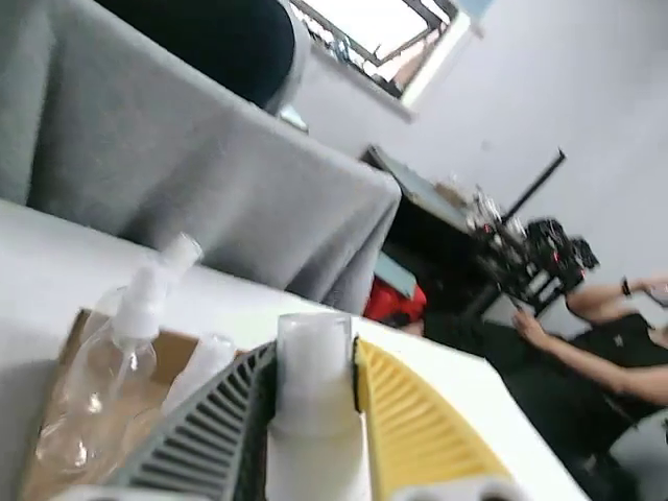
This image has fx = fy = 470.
Question: What is the distance between the camera and point (44, 112)?
Answer: ~16.7 inches

Question: what is distance between point (237, 410) and point (44, 112)
Answer: ~17.2 inches

Question: Which is further off, point (324, 91) or point (117, 110)?
Answer: Point (324, 91)

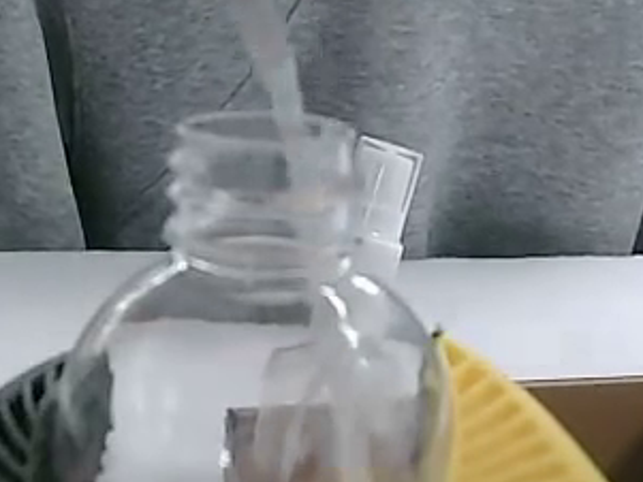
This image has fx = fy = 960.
Question: What is the distance between the camera and point (319, 52)?
Answer: ~17.8 inches

Question: what is distance between point (631, 3) and point (449, 323)
Answer: ~7.1 inches

